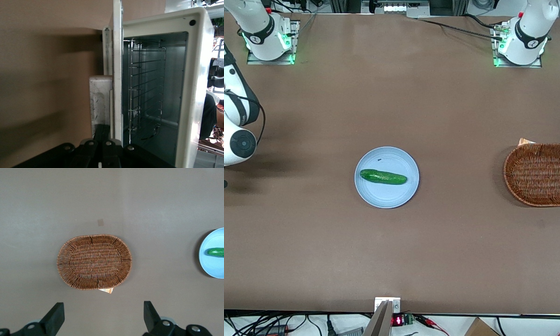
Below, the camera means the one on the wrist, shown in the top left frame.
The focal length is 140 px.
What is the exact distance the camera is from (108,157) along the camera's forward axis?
8.4cm

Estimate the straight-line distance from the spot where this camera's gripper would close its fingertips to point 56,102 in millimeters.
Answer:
133

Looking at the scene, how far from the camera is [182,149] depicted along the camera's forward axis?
219mm

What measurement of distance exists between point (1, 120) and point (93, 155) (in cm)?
16.7

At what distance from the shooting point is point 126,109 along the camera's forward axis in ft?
1.265

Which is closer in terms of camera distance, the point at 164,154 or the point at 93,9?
the point at 93,9

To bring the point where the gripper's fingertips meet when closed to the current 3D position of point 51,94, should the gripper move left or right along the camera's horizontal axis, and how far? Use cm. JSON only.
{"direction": "left", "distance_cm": 10.0}

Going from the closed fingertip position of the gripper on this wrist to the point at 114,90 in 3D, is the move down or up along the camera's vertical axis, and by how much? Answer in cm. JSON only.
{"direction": "up", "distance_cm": 4.7}

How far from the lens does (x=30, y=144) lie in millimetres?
218

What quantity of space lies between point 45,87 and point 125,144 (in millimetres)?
247

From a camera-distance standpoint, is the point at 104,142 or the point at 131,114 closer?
the point at 104,142

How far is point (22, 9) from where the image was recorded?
0.619 feet

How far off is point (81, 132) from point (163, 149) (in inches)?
8.90

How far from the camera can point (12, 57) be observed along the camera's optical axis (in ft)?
0.611

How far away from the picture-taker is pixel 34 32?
0.669 ft

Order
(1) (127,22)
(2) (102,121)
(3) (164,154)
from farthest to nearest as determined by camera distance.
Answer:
(3) (164,154), (1) (127,22), (2) (102,121)

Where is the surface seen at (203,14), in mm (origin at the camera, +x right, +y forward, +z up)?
(115, 170, 89)

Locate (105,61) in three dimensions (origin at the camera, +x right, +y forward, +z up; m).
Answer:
(-0.017, 0.288, 0.049)

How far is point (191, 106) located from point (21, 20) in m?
0.276

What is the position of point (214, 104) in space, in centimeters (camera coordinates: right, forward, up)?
(103.6, 137.3, -20.5)

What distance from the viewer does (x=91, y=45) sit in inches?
11.62

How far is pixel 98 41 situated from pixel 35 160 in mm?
268

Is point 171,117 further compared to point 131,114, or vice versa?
point 171,117

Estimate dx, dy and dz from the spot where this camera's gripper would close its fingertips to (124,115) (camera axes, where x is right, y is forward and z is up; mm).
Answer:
(39, 225, -34)

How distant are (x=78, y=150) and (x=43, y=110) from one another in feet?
0.523

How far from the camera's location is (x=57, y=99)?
0.809 feet

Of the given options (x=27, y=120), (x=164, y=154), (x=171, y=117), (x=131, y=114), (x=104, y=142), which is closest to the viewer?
(x=104, y=142)
